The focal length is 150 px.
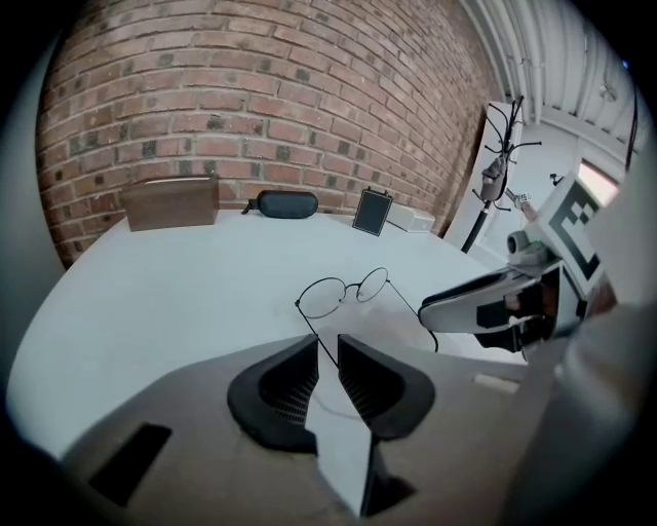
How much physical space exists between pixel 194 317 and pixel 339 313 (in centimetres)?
16.4

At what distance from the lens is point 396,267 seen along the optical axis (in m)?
0.318

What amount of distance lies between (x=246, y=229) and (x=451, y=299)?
352 mm

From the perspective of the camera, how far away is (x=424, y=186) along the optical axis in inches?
29.81

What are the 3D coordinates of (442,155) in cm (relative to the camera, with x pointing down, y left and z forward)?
(-61.6, -67.8, 69.4)

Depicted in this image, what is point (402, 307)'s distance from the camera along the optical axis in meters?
0.220

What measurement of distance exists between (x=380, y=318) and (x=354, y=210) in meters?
0.507

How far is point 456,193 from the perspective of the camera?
1.016m

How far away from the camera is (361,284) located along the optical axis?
0.245 m

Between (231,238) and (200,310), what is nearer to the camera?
(200,310)

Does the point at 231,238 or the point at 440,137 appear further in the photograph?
the point at 440,137

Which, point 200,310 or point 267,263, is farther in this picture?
point 267,263

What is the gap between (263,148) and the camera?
346 mm

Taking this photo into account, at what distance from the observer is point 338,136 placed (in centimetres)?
41.6

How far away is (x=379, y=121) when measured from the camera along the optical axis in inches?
17.23

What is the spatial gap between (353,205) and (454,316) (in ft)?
1.838

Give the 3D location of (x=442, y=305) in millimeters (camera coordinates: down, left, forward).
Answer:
(40, -98, 113)
